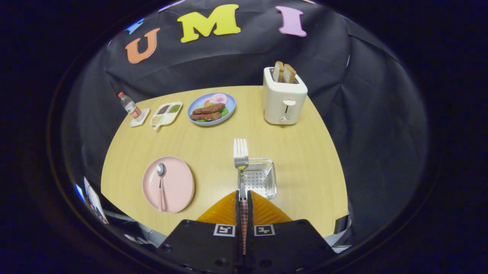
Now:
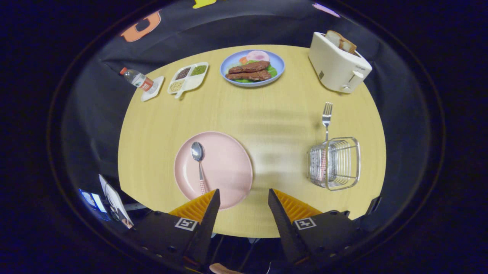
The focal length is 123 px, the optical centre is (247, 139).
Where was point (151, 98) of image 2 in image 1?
[137, 125]
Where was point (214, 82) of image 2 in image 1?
[183, 120]
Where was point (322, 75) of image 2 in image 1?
[264, 110]
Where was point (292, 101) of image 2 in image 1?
[234, 136]
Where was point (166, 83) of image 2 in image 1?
[150, 115]
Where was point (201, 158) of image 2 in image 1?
[162, 175]
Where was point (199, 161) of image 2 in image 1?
[161, 176]
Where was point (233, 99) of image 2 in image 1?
[191, 135]
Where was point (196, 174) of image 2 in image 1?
[157, 185]
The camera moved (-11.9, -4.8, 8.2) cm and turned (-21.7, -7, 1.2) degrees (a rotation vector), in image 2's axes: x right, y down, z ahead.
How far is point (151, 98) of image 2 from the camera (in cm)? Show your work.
Same point in image 1: (137, 125)
Lens distortion: too large to triangulate
Depth: about 39.3 cm
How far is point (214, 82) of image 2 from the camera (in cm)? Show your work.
Same point in image 1: (183, 120)
Lens distortion: too large to triangulate
Depth: about 35.8 cm
